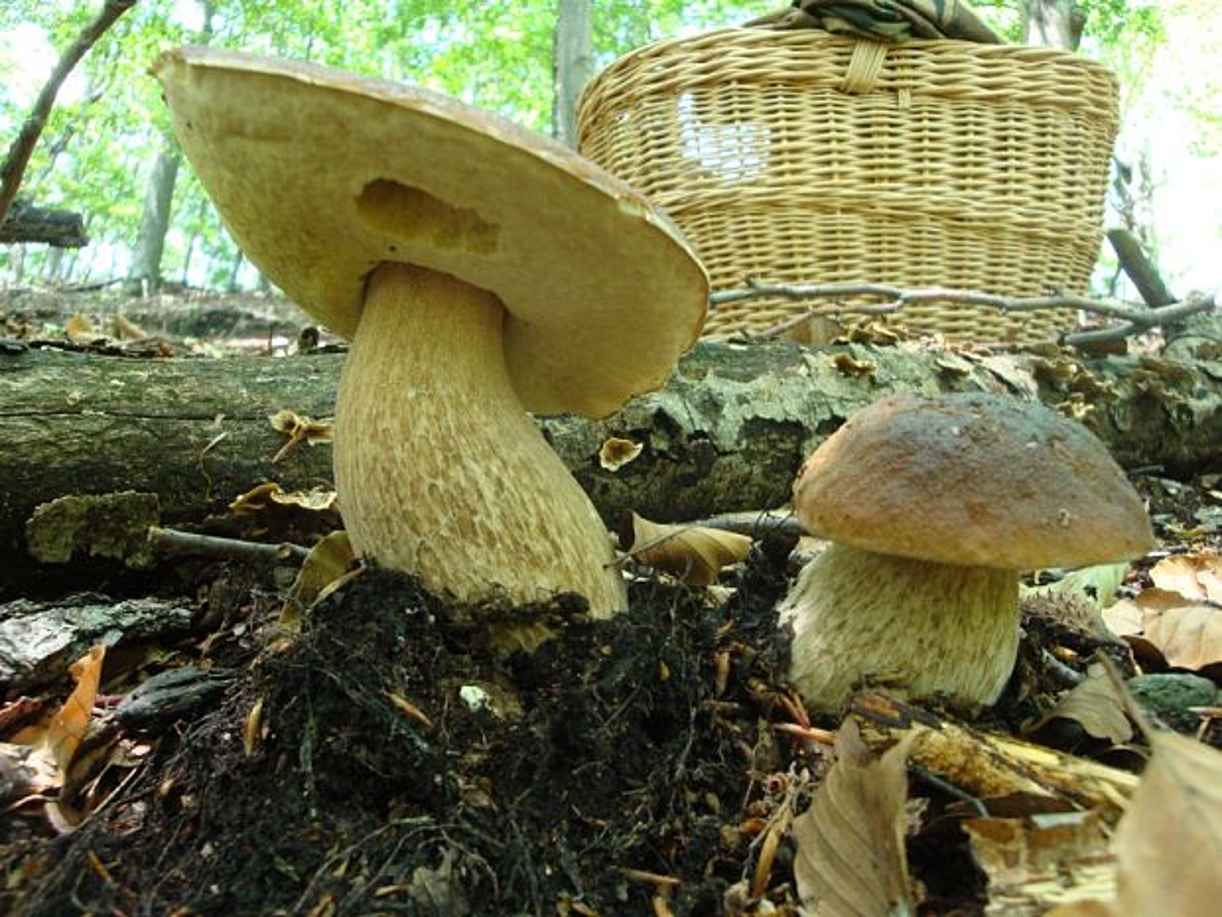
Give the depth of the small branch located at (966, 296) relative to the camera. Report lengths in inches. about 22.3 inches
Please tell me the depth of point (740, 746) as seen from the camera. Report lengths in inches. about 12.9 inches
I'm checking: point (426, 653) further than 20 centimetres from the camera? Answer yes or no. yes
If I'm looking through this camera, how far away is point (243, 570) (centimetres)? about 41.0 centimetres
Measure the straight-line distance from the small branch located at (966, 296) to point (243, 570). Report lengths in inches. about 15.0 inches
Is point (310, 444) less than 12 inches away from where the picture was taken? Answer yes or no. no
